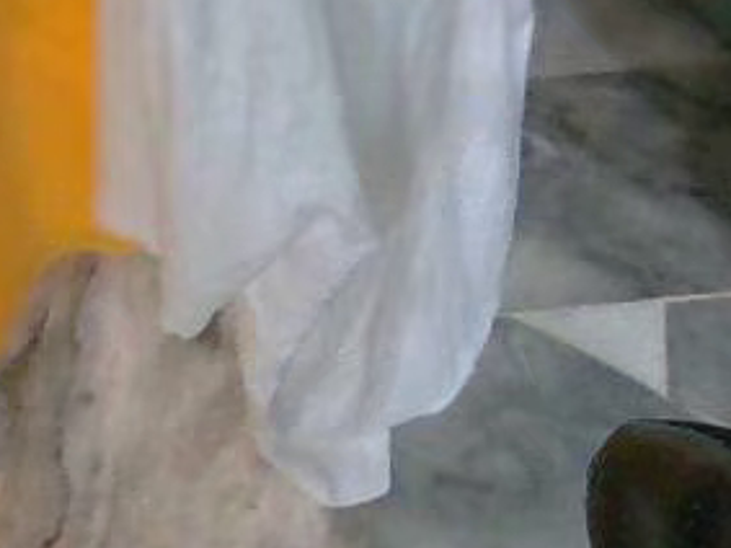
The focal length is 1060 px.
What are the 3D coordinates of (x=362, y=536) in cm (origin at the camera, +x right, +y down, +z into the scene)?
(-0.2, 21.4, 84.6)

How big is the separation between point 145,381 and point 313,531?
0.676ft

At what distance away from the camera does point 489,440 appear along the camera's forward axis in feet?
2.99

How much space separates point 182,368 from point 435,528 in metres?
0.26

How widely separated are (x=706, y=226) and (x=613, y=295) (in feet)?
0.42

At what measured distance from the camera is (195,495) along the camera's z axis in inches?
33.75

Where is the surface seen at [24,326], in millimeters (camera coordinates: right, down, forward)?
(-316, 49, 947)

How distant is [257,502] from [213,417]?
0.297 ft

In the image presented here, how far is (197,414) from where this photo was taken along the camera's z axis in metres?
0.90

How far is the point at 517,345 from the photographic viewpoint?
3.192ft

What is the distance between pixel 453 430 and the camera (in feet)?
3.00

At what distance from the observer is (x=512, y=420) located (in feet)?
3.03

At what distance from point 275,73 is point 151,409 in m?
0.52

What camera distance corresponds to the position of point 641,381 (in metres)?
0.96

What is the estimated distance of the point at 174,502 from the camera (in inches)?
33.51

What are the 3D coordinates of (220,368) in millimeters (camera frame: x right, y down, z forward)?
(-129, 86, 933)

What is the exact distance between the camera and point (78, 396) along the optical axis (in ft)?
2.98

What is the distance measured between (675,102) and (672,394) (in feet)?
1.18
